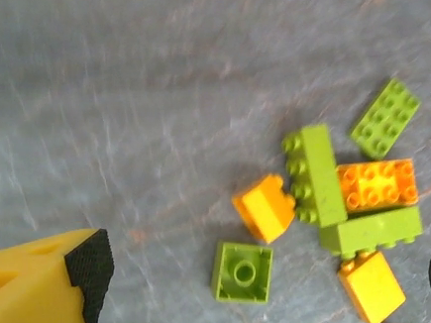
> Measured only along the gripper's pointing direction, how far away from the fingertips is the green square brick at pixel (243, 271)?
about 4.0 in
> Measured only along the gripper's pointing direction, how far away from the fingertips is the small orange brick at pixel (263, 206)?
about 4.5 in
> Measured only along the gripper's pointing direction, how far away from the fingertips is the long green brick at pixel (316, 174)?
about 5.4 in
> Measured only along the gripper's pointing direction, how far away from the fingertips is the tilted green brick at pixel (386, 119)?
about 7.8 in
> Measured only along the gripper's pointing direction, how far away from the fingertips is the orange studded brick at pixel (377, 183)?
about 6.1 in
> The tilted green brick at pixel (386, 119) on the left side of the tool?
no
